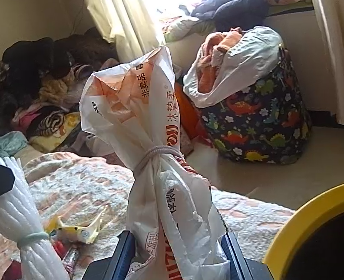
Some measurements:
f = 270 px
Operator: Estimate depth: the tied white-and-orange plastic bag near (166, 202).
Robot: I'd say 10.9 cm.
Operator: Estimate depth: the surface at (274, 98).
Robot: I'd say 102.9 cm.
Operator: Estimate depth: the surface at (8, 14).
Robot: I'd say 201.1 cm.
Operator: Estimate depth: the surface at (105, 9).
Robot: I'd say 178.3 cm.
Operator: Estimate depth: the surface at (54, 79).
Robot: I'd say 159.6 cm.
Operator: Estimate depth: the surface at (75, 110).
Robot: I'd say 173.3 cm.
